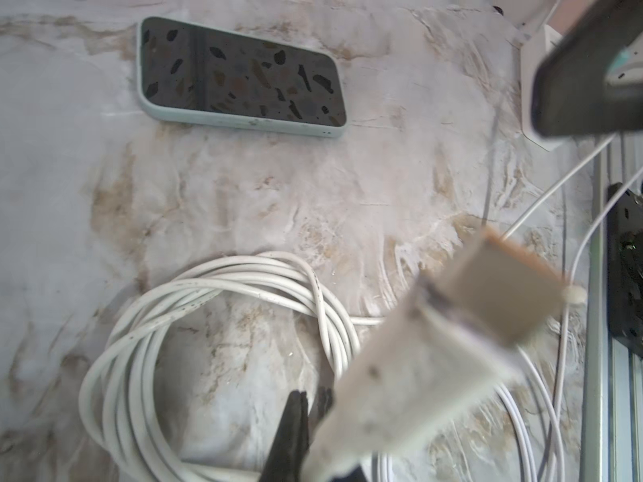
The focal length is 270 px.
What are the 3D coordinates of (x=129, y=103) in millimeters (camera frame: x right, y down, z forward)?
(-124, -83, 174)

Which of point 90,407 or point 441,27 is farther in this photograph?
point 441,27

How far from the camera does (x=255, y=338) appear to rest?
157mm

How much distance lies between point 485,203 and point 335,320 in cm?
20.0

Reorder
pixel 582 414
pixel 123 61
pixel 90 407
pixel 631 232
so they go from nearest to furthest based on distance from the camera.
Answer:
pixel 90 407 → pixel 123 61 → pixel 582 414 → pixel 631 232

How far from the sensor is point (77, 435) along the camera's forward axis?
0.117 meters

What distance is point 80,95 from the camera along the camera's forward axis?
0.164 metres

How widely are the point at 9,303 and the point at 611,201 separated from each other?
0.546m

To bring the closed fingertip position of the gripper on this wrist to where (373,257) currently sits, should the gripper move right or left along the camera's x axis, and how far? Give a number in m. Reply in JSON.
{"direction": "right", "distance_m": 0.042}

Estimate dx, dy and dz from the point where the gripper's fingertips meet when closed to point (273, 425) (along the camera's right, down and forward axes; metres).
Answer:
(-0.024, 0.042, 0.053)

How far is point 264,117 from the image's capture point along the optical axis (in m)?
0.196

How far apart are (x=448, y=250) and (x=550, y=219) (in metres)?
0.160

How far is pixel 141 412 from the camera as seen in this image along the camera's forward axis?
0.397ft

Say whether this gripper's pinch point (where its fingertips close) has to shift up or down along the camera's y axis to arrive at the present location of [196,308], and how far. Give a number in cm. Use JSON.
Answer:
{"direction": "up", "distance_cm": 1.8}

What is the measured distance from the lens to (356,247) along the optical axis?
0.201m

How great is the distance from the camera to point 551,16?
0.405 m

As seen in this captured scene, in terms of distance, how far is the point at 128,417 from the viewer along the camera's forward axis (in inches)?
4.71

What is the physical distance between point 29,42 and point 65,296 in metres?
0.151

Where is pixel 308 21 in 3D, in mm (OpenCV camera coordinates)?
(-13, -191, 260)

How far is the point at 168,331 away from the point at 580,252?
401 millimetres

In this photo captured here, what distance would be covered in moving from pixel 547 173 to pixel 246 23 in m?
0.357

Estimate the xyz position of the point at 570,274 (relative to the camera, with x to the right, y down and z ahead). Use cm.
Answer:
(25.7, 3.3, 28.5)

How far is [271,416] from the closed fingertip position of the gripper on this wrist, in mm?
71

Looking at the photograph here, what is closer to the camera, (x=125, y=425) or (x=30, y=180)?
(x=125, y=425)

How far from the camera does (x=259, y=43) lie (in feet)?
0.705

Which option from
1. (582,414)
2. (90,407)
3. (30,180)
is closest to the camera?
(90,407)

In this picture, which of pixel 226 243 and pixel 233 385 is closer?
pixel 233 385
